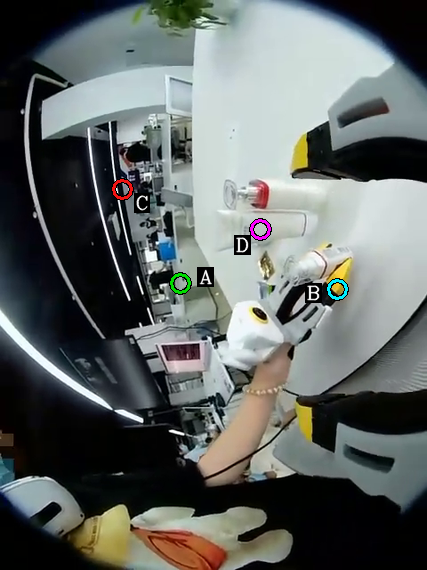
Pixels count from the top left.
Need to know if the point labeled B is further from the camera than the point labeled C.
no

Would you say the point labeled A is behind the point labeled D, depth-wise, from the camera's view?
yes

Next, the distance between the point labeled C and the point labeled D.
Approximately 6.12 m.

